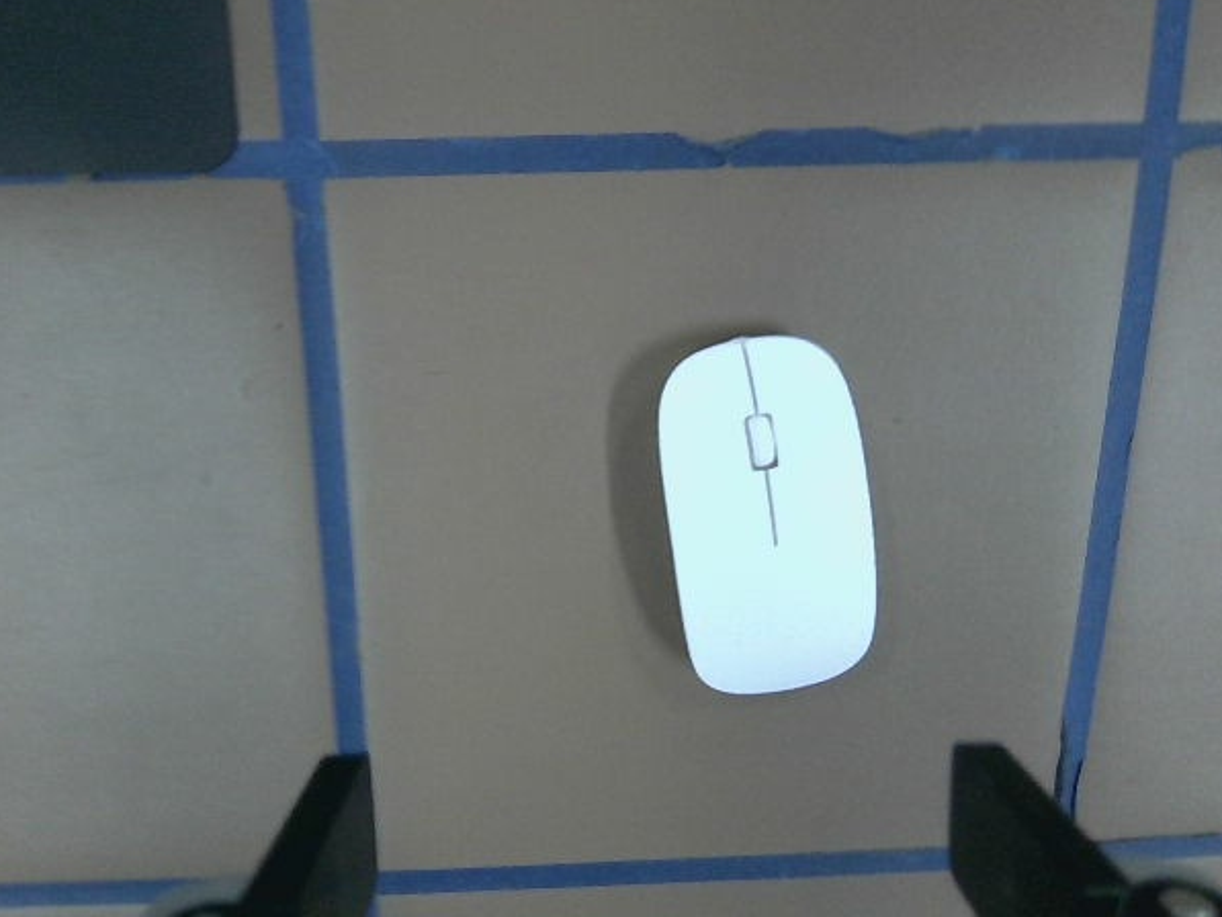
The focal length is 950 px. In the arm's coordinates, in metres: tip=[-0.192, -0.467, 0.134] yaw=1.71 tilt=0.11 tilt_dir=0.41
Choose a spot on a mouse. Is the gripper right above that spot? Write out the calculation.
Mouse: at (768, 514)
Where the gripper would land: (610, 515)
Error right in the image ~ 0.046 m
Error up in the image ~ 0.004 m
Image right, in the arm's axes = (cos(yaw), sin(yaw)) = (cos(1.71), sin(1.71)) = (-0.139, 0.990)
Image up, in the arm's axes = (-sin(yaw), cos(yaw)) = (-0.990, -0.139)
Move = error right * image right + error up * image up = 0.046 * (-0.139, 0.990) + 0.004 * (-0.990, -0.139) = (-0.010, 0.045) m
New position = tip + move = (-0.192, -0.467) + (-0.010, 0.045) = (-0.202, -0.422) m
Distance to move = sqrt((-0.010)**2 + 0.045**2) = 0.046 m
Lined up (within 0.02 m)? 0.046 >= 0.02, so no
